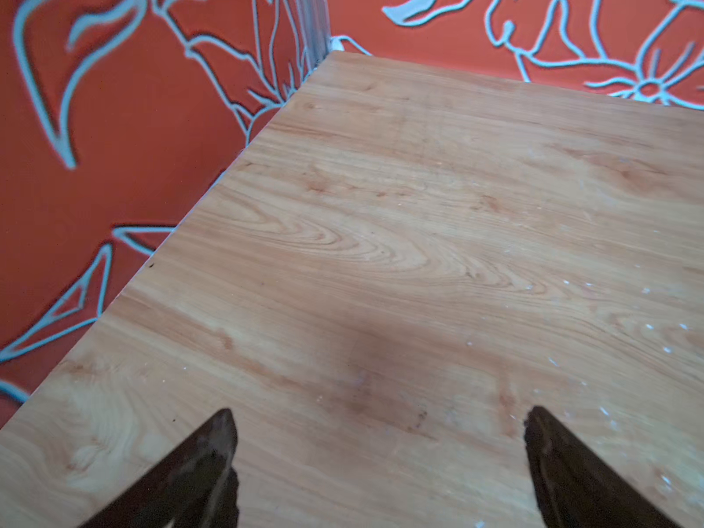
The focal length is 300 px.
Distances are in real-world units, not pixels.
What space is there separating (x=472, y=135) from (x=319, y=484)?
36.4 centimetres

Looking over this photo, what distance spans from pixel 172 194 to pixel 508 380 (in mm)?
374

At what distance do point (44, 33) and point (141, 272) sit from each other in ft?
0.564

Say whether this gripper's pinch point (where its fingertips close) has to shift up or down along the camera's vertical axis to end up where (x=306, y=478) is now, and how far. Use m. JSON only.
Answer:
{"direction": "down", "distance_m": 0.078}

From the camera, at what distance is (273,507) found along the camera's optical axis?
190mm

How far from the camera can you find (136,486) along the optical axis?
7.1cm

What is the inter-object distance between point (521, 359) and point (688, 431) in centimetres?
10.8

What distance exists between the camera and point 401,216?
29.6 centimetres

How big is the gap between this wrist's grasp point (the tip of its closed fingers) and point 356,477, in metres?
0.123

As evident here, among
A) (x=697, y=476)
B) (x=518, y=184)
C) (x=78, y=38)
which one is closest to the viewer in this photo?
(x=697, y=476)

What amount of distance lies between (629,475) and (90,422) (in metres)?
0.356

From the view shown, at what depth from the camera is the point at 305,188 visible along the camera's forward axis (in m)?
0.329

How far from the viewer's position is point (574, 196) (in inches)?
11.32

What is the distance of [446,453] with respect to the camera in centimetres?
19.1

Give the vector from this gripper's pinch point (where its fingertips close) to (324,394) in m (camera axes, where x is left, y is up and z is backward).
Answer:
(0.026, -0.039, -0.123)

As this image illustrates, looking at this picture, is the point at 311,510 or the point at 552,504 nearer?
the point at 552,504

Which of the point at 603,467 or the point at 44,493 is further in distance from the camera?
the point at 44,493

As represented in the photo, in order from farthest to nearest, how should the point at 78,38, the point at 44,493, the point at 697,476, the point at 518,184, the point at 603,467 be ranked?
the point at 518,184, the point at 78,38, the point at 44,493, the point at 697,476, the point at 603,467

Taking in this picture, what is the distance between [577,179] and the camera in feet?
0.983

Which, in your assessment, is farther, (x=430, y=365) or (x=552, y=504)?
(x=430, y=365)

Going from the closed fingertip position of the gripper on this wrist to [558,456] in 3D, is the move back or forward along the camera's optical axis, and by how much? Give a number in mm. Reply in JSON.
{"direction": "back", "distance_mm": 18}

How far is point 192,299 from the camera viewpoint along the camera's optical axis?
10.62 inches

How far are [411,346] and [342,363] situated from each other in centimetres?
5.4

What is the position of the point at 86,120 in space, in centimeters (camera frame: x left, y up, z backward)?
(21.4, 11.0, -25.9)

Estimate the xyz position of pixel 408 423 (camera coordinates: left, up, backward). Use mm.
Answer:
(-40, -101, -202)

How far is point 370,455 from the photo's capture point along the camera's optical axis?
0.644 feet

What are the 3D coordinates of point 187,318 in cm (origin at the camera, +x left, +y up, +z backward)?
(13.4, -4.1, -26.1)
